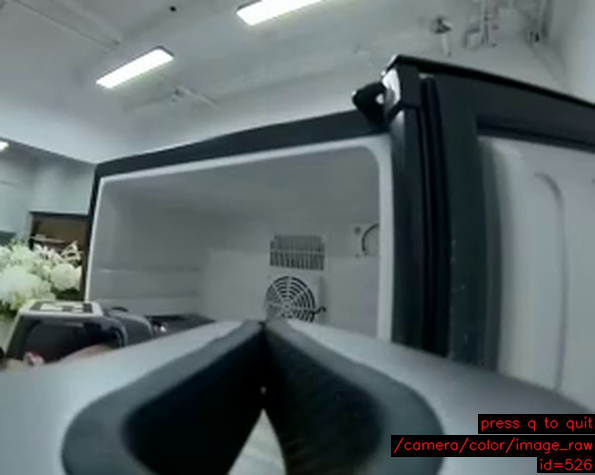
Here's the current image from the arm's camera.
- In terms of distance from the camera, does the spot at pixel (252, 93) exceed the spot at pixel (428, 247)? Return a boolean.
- True
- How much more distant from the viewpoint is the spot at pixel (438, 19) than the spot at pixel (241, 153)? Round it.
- Approx. 176cm
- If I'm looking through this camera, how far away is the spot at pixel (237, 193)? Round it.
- Approx. 35cm
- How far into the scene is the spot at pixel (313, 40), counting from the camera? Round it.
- Approx. 280cm
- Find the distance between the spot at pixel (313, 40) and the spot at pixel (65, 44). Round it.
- Approx. 304cm
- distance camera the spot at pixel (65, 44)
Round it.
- Approx. 278cm
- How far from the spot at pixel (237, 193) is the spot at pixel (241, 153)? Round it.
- Approx. 10cm
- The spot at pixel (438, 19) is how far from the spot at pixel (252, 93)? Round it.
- Approx. 234cm
